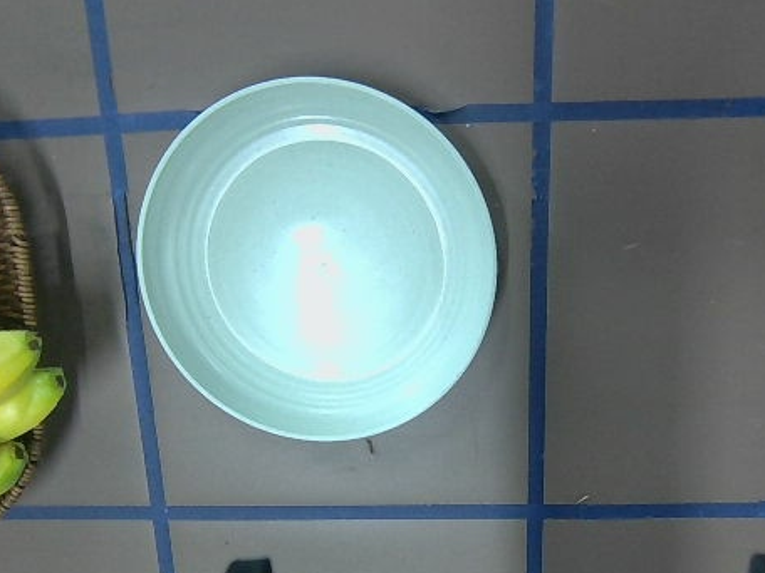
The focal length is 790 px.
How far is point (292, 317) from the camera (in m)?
0.452
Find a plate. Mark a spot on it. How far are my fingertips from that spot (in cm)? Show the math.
Where the fingertips would meet: pixel (509, 571), depth ≈ 15.9 cm
Plate: pixel (317, 240), depth ≈ 44.0 cm
Forward = object depth - fingertip depth = 44.0 - 15.9 = 28.1 cm
Right of the fingertips ≈ -8.7 cm
Down from the fingertips ≈ -11.8 cm
Straight-line distance = √(forward² + right² + down²) = √(28.1² + (-8.7)² + (-11.8)²) = 31.7 cm
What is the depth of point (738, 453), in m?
0.474
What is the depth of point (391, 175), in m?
0.428
